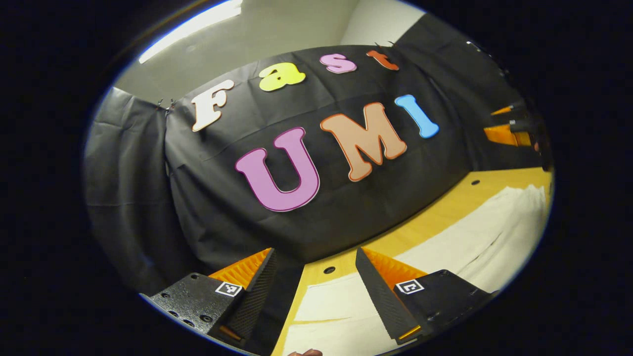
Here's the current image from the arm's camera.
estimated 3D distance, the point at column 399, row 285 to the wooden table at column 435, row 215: 65.9 centimeters.
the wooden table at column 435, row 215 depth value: 52.4 centimeters.
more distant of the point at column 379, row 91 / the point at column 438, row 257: The point at column 379, row 91.
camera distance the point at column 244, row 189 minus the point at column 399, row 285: 55.8 centimeters.
